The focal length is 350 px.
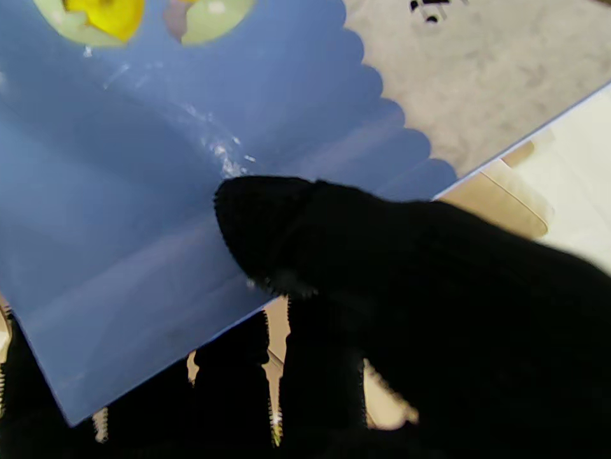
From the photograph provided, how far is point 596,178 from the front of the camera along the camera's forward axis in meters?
0.58

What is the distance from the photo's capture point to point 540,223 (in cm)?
52.3

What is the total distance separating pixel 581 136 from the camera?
0.60 metres

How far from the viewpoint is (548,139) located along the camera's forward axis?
583mm

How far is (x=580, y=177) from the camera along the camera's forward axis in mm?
575

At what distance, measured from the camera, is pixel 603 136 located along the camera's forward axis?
60.7 centimetres

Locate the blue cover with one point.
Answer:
(112, 191)

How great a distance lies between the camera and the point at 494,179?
0.54 metres

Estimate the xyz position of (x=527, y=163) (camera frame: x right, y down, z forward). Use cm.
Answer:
(32.3, -9.7, 56.4)

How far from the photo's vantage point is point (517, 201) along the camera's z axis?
52.9 centimetres

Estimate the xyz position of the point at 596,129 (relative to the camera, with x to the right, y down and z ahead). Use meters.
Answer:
(0.447, -0.155, 0.607)
